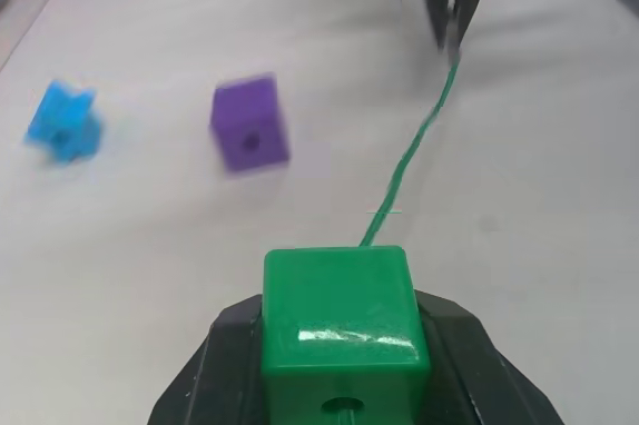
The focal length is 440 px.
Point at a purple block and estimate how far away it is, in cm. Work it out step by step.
Pixel: (246, 119)
Edge pixels: (238, 81), (255, 167)
Apparent span = √((255 − 238)² + (167 − 81)²) = 88 px
Real span ≈ 3.8 cm
Distance from the camera = focal length × real span / apparent span = 440 × 3.8 / 88 = 19.0 cm
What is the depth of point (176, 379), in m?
0.069
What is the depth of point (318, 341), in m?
0.074
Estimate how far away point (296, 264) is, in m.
0.086
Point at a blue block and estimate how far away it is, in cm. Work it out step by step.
Pixel: (66, 127)
Edge pixels: (56, 159), (78, 93)
Apparent span = √((78 − 56)² + (159 − 93)²) = 70 px
Real span ≈ 3.7 cm
Distance from the camera = focal length × real span / apparent span = 440 × 3.7 / 70 = 23.3 cm
